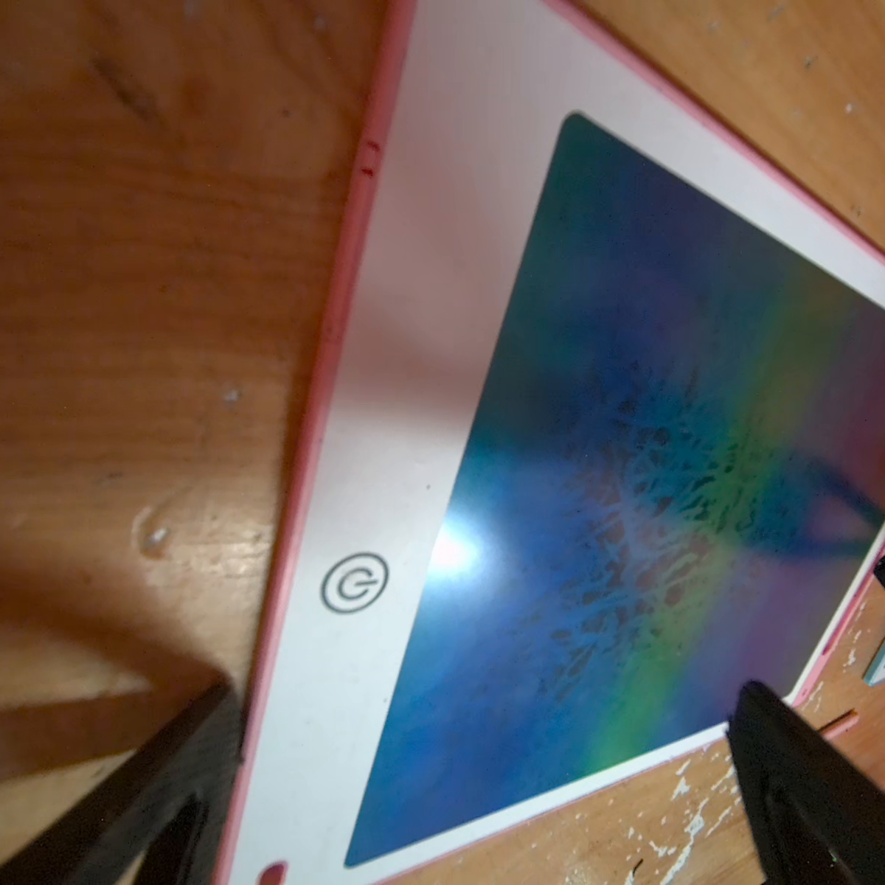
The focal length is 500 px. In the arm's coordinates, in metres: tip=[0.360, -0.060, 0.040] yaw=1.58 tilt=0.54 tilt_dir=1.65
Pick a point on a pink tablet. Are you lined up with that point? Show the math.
Pink tablet: pixel (641, 391)
Where the gripper would land: (435, 635)
Offset right in the picture ≈ 0.054 m
Offset up in the picture ≈ 0.045 m
Picture right, in the arm's axes = (cos(yaw), sin(yaw)) = (cos(1.58), sin(1.58)) = (-0.009, 1.000)
Picture up, in the arm's axes = (-sin(yaw), cos(yaw)) = (-1.000, -0.009)
Move = offset right · picture right + offset up · picture up = 0.054 · (-0.009, 1.000) + 0.045 · (-1.000, -0.009) = (-0.045, 0.054) m
Target = tip + move = (0.360, -0.060) + (-0.045, 0.054) = (0.315, -0.006) m
Length of the move = √((-0.045)² + 0.054²) = 0.070 m
Lined up (within 0.02 m)? 0.070 ≥ 0.02, so no
